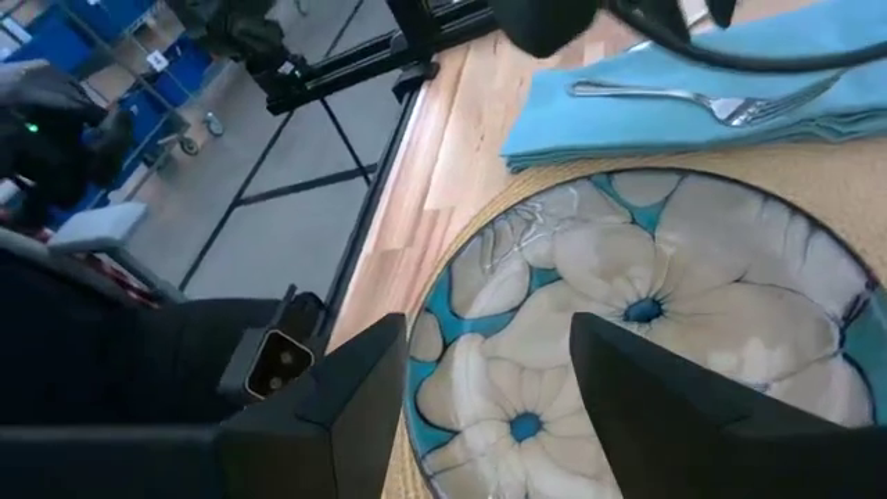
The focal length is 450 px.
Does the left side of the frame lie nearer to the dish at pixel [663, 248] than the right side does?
no

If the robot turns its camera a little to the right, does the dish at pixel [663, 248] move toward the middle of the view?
yes

